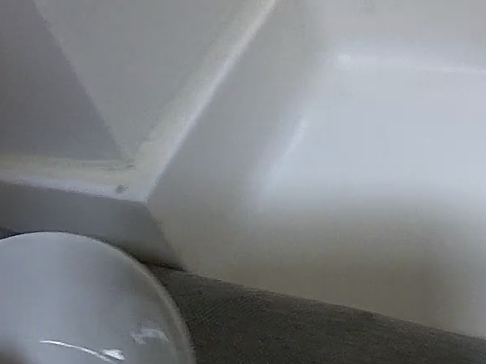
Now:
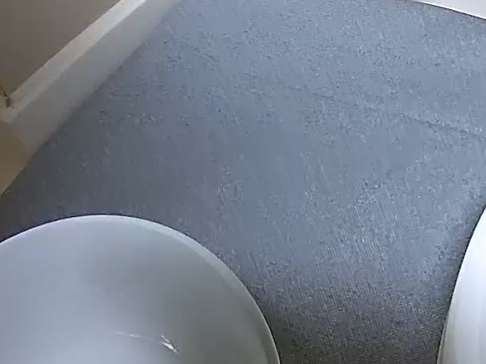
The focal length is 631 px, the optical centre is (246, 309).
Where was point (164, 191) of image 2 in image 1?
out of view
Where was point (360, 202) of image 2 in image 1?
out of view
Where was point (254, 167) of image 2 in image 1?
out of view
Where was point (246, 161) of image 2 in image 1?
out of view
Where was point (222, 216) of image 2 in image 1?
out of view
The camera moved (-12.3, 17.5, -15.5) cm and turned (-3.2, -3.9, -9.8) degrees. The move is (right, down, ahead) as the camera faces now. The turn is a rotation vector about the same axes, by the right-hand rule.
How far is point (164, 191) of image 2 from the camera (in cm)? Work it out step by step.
Same point in image 1: out of view, so can't triangulate
Depth by eye ≈ 33.6 cm
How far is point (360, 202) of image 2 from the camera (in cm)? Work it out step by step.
Same point in image 1: out of view, so can't triangulate
Depth by eye ≈ 30.2 cm
